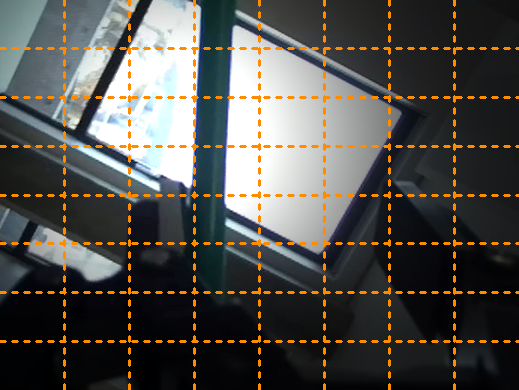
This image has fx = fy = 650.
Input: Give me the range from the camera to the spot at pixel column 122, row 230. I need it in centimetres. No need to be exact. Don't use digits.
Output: three hundred thirty-five centimetres
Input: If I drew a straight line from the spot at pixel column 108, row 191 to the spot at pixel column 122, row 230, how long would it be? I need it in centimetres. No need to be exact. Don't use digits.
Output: twenty-two centimetres
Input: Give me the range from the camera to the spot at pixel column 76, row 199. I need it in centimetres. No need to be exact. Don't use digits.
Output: three hundred thirty centimetres
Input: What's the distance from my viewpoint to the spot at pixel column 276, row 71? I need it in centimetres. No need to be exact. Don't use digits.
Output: three hundred sixty-two centimetres
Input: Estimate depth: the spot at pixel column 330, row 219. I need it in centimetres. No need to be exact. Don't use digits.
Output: three hundred eighty-four centimetres
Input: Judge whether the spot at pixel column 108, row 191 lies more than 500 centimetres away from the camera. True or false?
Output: false
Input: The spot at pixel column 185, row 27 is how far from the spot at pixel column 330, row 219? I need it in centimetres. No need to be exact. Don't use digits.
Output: one hundred thirty-six centimetres
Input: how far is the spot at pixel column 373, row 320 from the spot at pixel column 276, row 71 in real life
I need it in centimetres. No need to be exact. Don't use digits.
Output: one hundred thirty-nine centimetres
